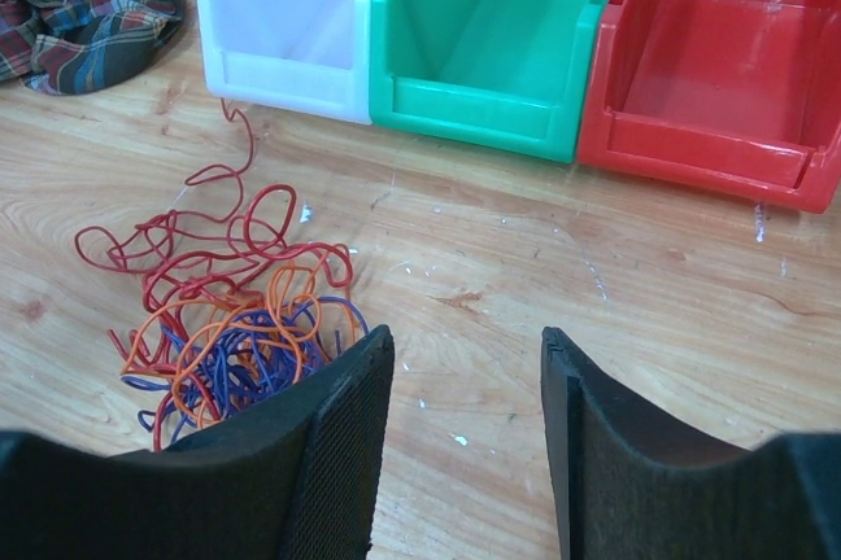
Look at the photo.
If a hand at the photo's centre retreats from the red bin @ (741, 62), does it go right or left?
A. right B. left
B. left

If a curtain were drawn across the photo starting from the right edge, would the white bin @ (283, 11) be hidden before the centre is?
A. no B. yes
A. no

